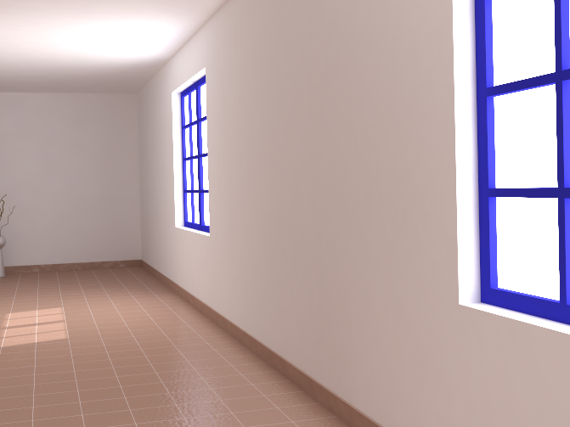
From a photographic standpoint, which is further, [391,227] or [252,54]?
[252,54]

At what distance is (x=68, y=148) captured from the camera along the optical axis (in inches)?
414

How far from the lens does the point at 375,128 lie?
318 centimetres

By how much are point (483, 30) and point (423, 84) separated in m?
0.31

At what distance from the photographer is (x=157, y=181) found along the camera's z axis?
914 cm

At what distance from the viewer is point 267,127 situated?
467 cm

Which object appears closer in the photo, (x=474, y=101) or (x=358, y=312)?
(x=474, y=101)

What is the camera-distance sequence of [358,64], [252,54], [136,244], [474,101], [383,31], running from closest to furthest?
1. [474,101]
2. [383,31]
3. [358,64]
4. [252,54]
5. [136,244]

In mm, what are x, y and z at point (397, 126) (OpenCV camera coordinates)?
(443, -343, 2983)

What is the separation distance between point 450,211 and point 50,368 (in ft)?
10.3

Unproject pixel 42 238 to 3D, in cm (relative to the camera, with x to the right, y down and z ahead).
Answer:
(-338, 34, 1045)

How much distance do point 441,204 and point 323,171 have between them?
117 centimetres

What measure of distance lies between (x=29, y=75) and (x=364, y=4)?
658 centimetres

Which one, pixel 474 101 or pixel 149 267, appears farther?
pixel 149 267

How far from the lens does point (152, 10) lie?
18.8ft

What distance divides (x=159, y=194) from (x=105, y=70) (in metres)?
1.59

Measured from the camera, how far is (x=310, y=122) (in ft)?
12.9

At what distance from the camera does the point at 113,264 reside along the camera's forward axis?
10753 millimetres

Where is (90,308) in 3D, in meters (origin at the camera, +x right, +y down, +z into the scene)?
(-1.85, 0.90, 7.13)

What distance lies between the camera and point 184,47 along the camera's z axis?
283 inches

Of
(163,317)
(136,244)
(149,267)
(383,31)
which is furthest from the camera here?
(136,244)

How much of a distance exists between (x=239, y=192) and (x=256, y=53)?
1.05 metres

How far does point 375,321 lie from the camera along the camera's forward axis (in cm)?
324
